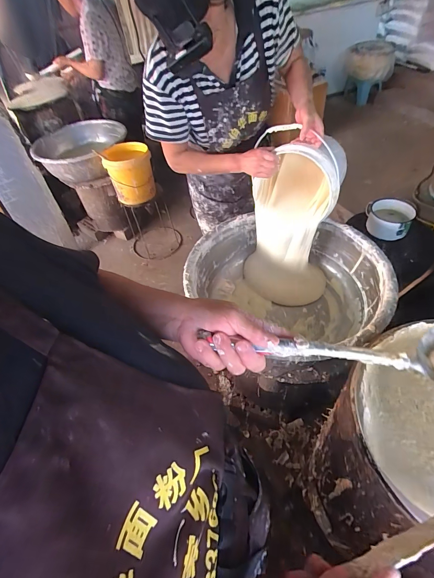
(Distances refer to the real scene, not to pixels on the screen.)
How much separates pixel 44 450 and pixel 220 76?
0.925 metres

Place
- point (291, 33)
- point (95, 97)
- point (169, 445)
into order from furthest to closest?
point (95, 97) > point (291, 33) > point (169, 445)

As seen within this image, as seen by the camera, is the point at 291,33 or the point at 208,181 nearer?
the point at 291,33

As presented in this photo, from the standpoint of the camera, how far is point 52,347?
217 mm

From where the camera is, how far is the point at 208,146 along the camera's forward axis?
0.933m

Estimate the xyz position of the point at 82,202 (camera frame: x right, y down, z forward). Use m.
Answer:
(-0.889, -0.572, 1.983)

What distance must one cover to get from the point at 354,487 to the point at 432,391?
0.689ft

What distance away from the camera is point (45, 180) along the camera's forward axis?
1905 millimetres

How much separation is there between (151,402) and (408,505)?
37.6cm

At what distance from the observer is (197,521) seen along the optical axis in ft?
0.919

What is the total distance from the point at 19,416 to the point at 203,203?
1098 millimetres

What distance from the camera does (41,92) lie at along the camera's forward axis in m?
2.031

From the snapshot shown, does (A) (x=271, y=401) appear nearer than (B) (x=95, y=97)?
Yes

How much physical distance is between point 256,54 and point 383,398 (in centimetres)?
87.1

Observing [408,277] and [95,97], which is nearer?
[408,277]

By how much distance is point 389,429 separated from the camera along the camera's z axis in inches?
17.87

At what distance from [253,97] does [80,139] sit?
1.610 meters

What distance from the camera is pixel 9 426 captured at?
180 mm

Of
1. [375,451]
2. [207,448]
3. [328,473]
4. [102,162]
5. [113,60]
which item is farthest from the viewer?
[113,60]

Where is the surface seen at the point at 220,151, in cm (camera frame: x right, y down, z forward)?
(1.2, -42.9, 93.4)

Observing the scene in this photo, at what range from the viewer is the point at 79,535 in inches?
7.59

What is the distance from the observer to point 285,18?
0.769 metres

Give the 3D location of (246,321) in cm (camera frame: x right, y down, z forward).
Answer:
(3.1, 3.4, 32.0)
